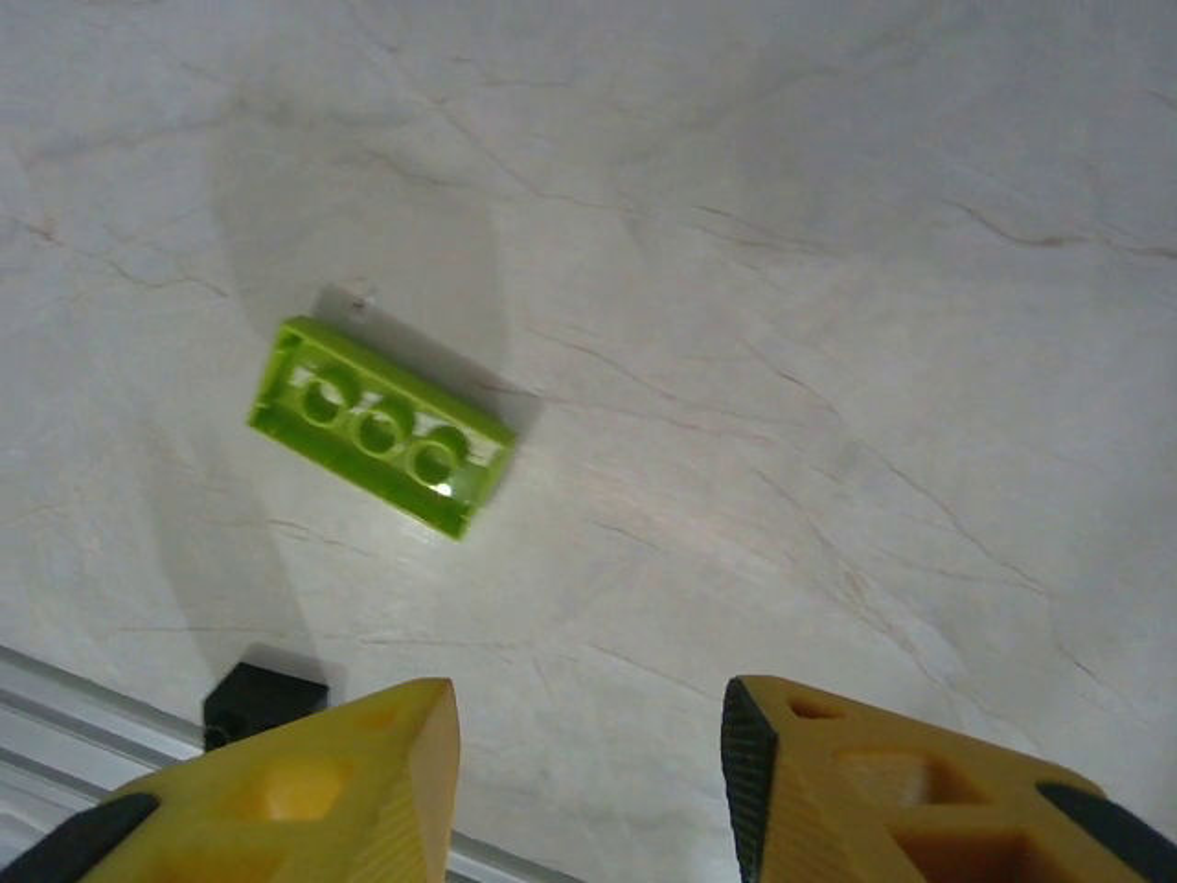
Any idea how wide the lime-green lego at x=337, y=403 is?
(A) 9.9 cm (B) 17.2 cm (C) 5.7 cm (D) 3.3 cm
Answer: D
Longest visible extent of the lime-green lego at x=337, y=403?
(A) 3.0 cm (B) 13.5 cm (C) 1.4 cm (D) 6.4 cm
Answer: D
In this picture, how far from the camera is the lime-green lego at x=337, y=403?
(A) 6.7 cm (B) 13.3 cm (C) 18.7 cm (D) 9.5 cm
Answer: C
